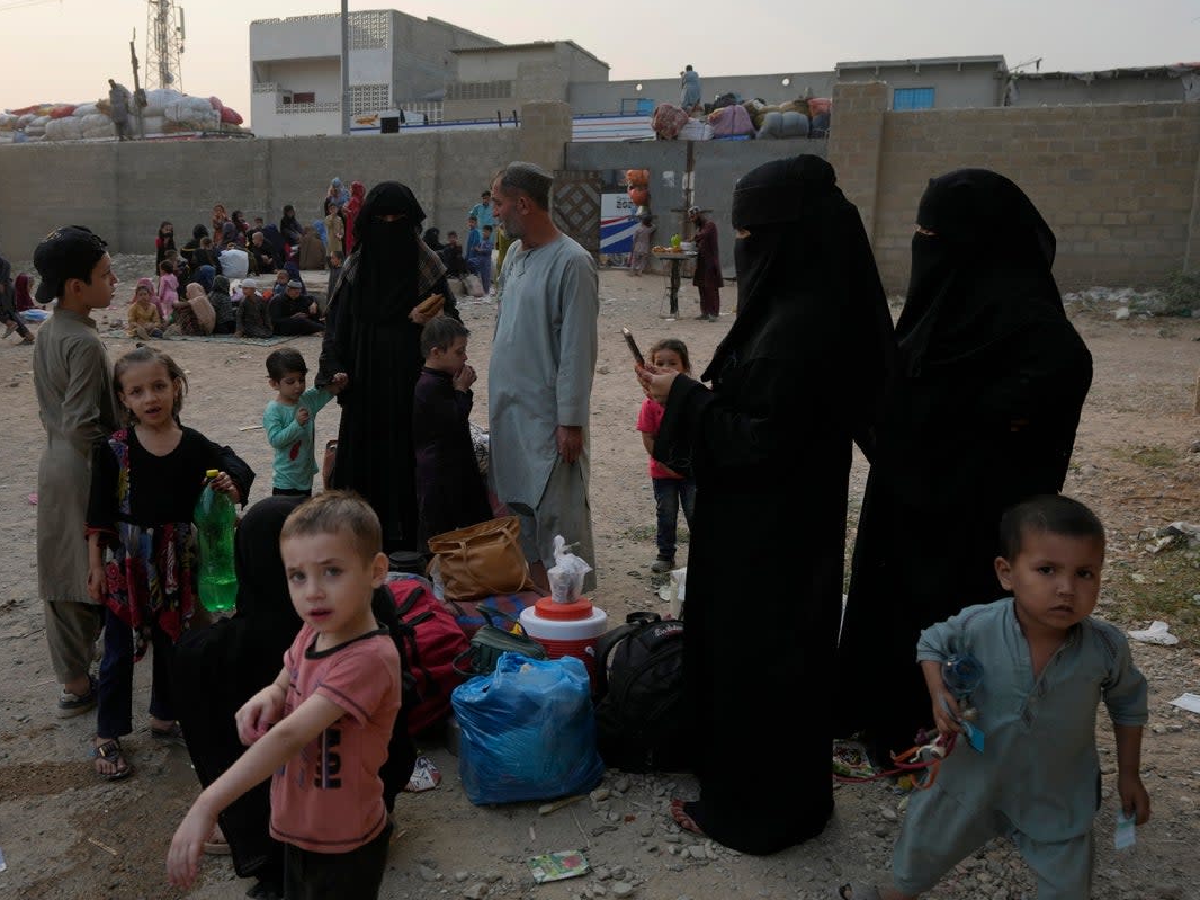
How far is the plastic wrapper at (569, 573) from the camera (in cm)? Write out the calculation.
Edge pixels: (564, 539), (553, 601)
Actual span: about 21.7 cm
Span in the image = sqrt((564 - 553)^2 + (601 - 539)^2) = 63 px
Focal length: about 1020 px
Distance = focal length * actual span / span in the image = 1020 * 21.7 / 63 = 351.3 cm
